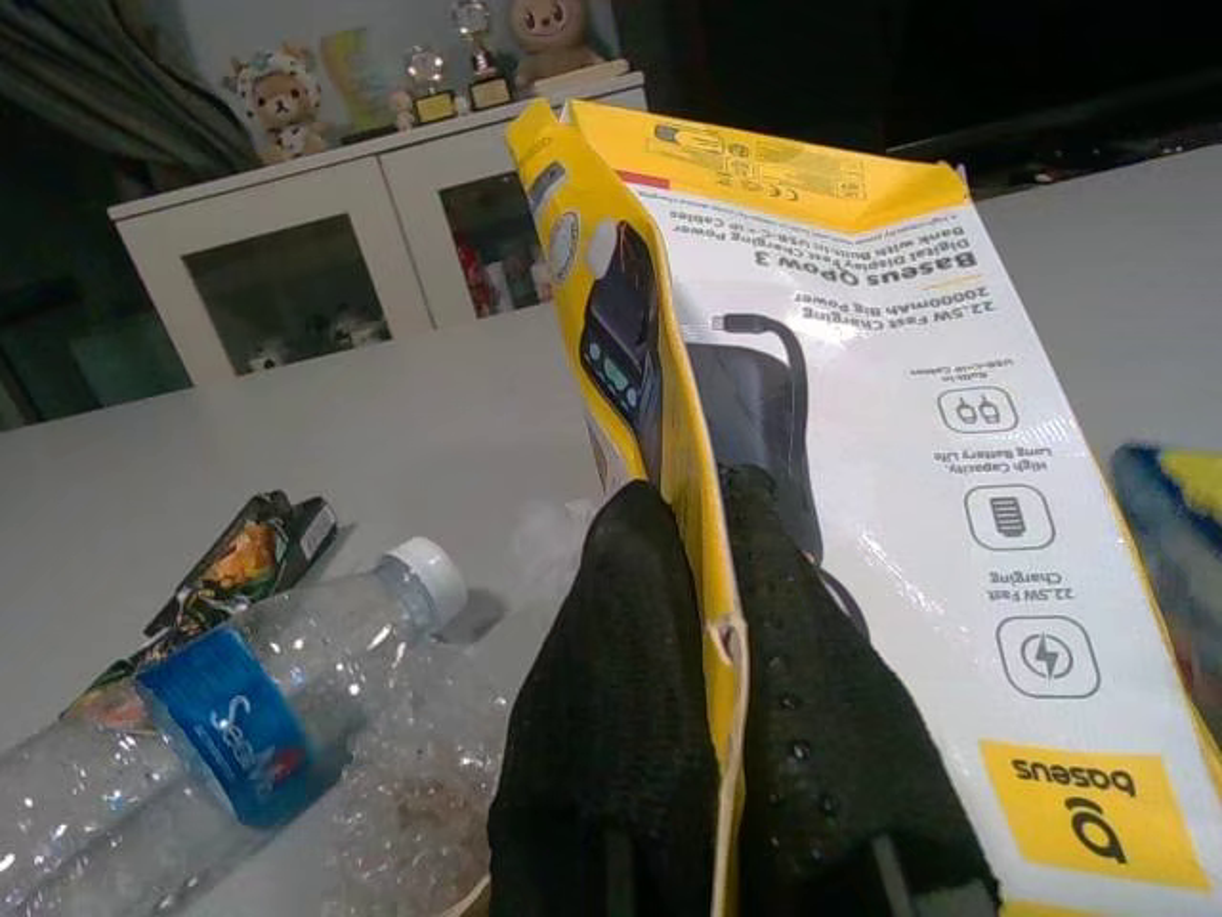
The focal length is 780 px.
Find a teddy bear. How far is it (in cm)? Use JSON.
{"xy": [277, 86], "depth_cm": 118.5}
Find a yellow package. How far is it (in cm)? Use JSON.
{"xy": [842, 276], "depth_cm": 15.7}
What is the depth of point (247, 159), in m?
1.275
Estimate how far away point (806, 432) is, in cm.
13.2
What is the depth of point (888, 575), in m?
0.114
